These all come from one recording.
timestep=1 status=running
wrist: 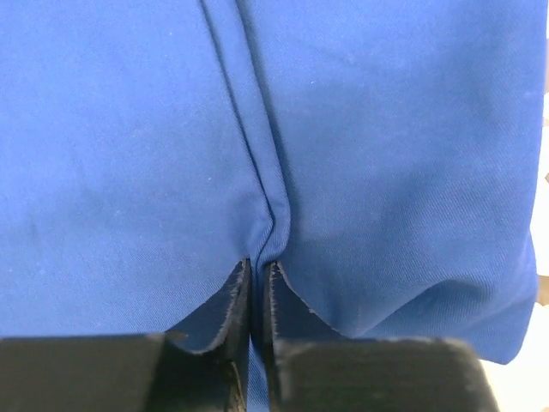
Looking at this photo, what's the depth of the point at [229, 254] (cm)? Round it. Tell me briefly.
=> 14 centimeters from the camera.
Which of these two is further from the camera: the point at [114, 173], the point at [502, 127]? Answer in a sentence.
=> The point at [114, 173] is more distant.
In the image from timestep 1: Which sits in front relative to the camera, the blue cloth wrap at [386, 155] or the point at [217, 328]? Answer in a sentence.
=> The closer one is the point at [217, 328].
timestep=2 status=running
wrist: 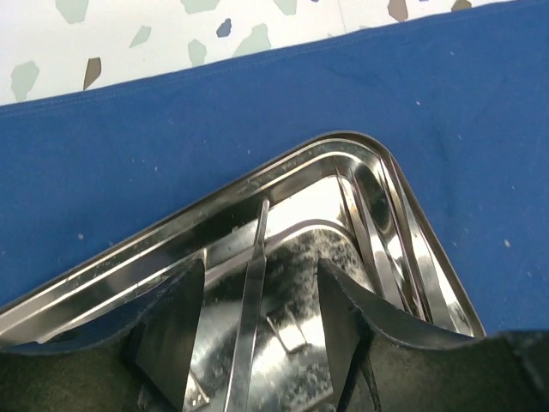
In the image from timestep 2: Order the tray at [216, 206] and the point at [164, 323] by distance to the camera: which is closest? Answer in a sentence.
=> The point at [164, 323] is nearer the lens.
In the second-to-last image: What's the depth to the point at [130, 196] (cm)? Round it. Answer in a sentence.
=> It's 14 centimeters away.
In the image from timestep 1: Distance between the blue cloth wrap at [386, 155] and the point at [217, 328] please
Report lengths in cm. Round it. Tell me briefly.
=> Looks like 8 centimeters.
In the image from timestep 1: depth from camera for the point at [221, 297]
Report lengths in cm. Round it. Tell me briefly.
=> Somewhere near 10 centimeters.
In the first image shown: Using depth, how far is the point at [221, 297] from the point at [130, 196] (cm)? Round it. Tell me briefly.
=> About 7 centimeters, straight-line.
